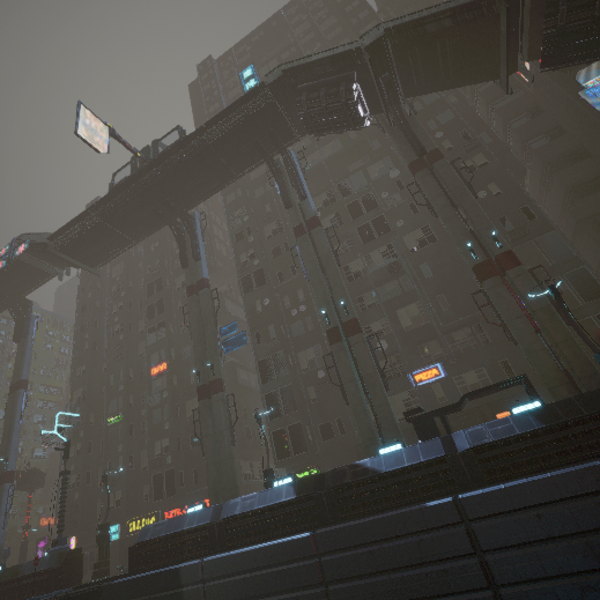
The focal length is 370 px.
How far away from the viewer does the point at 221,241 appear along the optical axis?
53.7m

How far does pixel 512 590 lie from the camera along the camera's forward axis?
1267cm

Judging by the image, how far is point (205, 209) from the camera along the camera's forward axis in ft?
176

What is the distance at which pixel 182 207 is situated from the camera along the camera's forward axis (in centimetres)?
3267

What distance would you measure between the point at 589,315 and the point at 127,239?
117 ft

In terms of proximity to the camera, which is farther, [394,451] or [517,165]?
[517,165]

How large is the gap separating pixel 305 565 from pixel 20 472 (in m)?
41.1

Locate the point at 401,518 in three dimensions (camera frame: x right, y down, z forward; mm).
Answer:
(3847, 8381, 14643)

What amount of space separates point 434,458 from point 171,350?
29.2 metres

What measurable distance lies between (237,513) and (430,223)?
25.4 m

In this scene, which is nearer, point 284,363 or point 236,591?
point 236,591

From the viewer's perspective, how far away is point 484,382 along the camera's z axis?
2545cm

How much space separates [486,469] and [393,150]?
97.0 ft

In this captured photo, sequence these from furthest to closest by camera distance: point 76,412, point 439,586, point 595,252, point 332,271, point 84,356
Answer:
1. point 84,356
2. point 76,412
3. point 595,252
4. point 332,271
5. point 439,586

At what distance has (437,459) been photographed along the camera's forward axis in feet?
50.3

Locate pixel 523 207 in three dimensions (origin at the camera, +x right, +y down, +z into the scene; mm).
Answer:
(15597, -6540, 27134)

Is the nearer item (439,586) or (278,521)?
(439,586)

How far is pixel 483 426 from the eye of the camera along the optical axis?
15.6 meters

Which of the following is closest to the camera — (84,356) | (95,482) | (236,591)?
(236,591)

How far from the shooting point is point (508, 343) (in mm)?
25586

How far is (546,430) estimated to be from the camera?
566 inches

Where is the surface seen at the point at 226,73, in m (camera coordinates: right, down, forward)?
(-11.51, -34.83, 55.64)

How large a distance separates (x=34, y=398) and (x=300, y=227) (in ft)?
220
